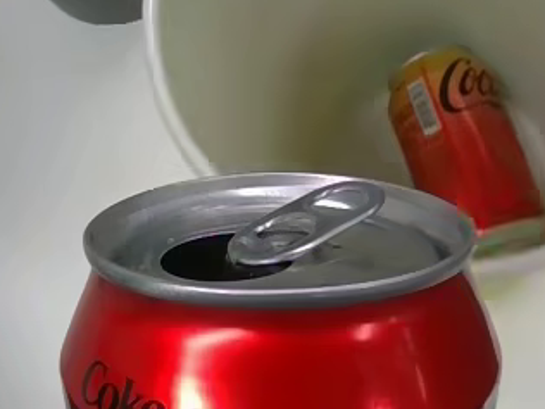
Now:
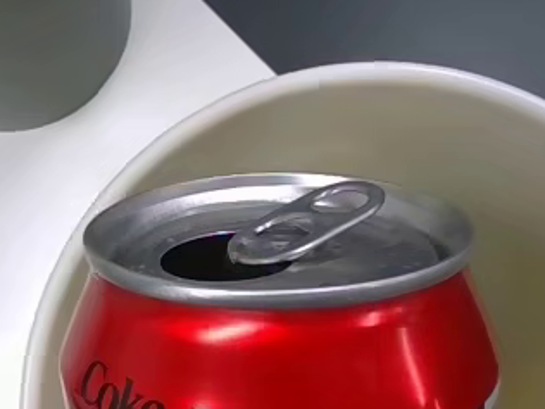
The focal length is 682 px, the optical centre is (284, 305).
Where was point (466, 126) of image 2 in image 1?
out of view
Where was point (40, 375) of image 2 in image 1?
out of view
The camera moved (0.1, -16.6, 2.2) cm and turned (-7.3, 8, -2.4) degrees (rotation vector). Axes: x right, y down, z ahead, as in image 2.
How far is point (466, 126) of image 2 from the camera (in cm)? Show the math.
Match in image 1: out of view, so can't triangulate
Depth by eye ≈ 20.7 cm
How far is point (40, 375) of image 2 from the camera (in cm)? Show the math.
Match in image 1: out of view, so can't triangulate
Depth by eye ≈ 20.0 cm
